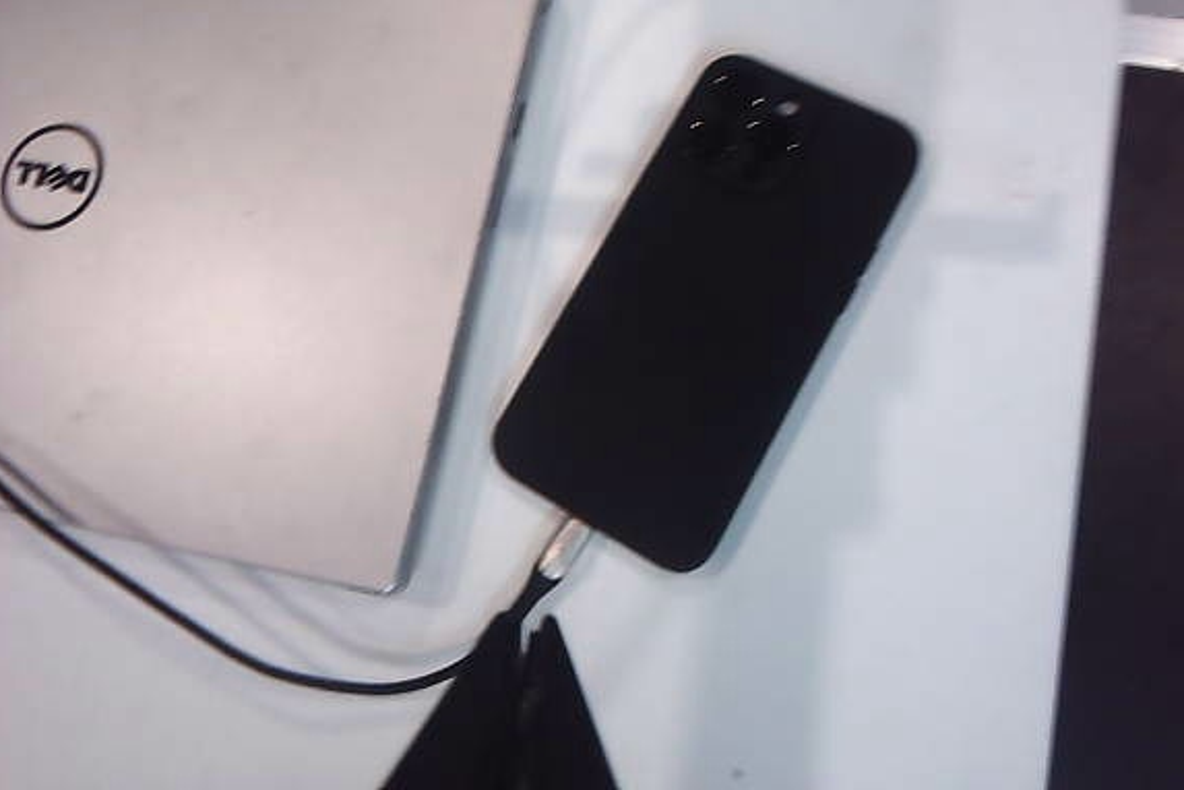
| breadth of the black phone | 7.7 centimeters. |
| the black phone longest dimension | 16.1 centimeters. |
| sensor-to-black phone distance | 29.3 centimeters. |
